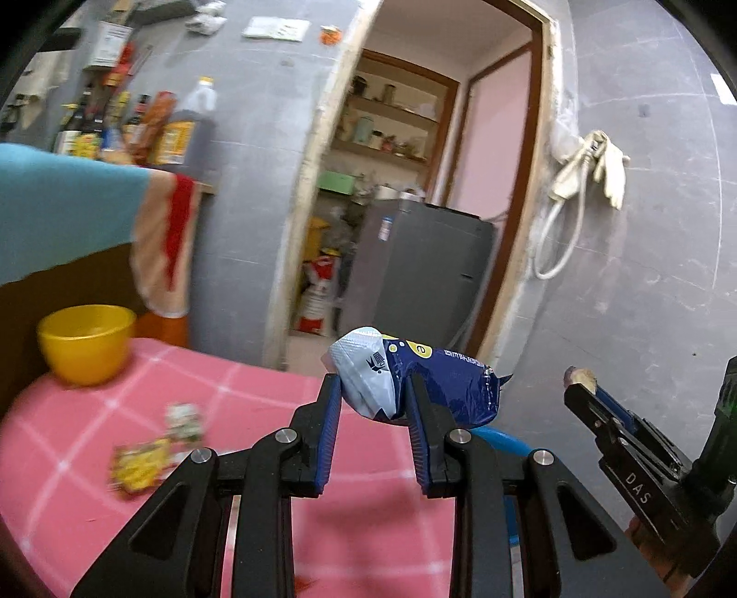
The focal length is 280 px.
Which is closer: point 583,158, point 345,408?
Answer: Point 345,408
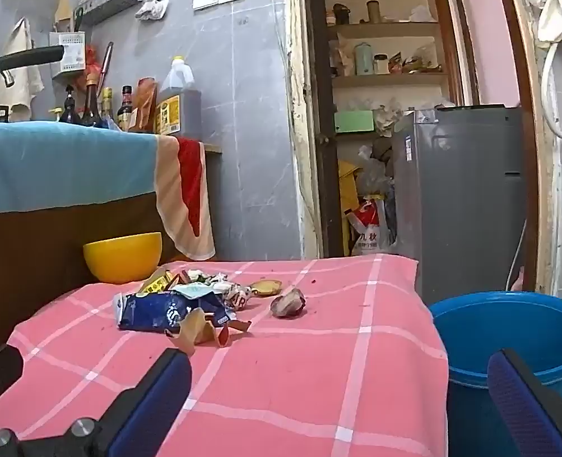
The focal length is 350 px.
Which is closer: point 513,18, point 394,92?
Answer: Point 513,18
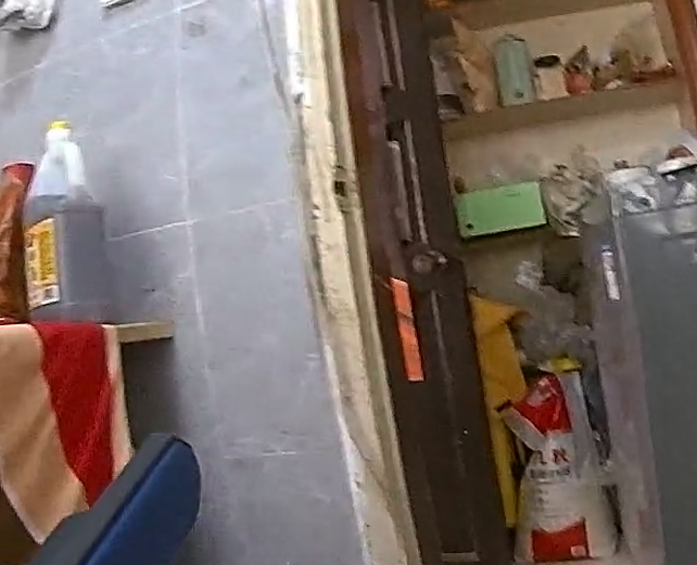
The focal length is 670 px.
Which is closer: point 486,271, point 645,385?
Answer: Point 645,385
